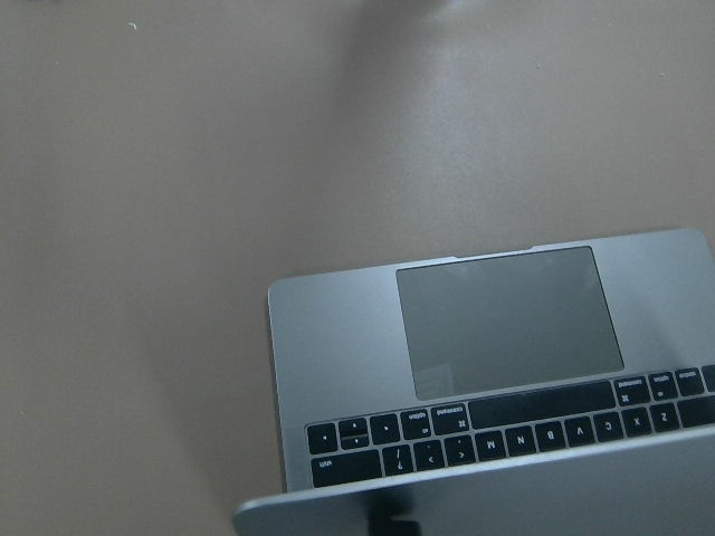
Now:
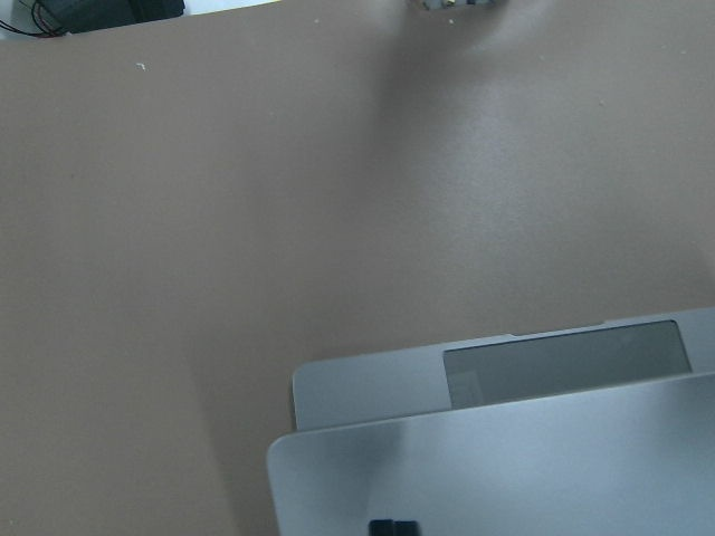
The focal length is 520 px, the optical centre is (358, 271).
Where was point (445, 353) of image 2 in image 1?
[397, 272]
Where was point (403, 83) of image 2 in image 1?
[366, 45]
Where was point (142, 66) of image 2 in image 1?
[133, 25]
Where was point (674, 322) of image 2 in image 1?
[589, 247]
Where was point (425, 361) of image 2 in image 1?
[381, 278]
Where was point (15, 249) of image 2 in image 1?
[21, 184]
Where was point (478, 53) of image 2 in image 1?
[432, 20]
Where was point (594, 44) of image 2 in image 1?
[533, 15]
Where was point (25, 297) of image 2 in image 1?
[31, 225]
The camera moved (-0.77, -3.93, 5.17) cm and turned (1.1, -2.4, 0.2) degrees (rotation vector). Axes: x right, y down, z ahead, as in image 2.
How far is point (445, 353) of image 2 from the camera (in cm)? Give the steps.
Match in image 1: (397, 272)
Lens distortion: small
Corrected for the turn = (397, 272) rotated by (-1.1, 2.4, -0.2) degrees = (419, 282)
Parallax in y = 282 − 353 = -71 px
Pixels from centre = 282 − 271 = 11 px
Depth = (focal length × move down − pixels from centre × move ahead) ÷ parallax = (520 × (-3.93) − 11 × 5.17) ÷ (-71) = (-2043.6 − 56.87) ÷ (-71) = -2100.47 ÷ (-71) = 29.6 cm
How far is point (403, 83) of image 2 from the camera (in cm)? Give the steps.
Match in image 1: (366, 45)
Lens distortion: small
Corrected for the turn = (366, 45) rotated by (-1.1, 2.4, -0.2) degrees = (387, 56)
Parallax in y = 56 − 83 = -27 px
Pixels from centre = 56 − 271 = -215 px
Depth = (focal length × move down − pixels from centre × move ahead) ÷ parallax = (520 × (-3.93) − (-215) × 5.17) ÷ (-27) = (-2043.6 − (-1111.55)) ÷ (-27) = -932.05 ÷ (-27) = 34.5 cm
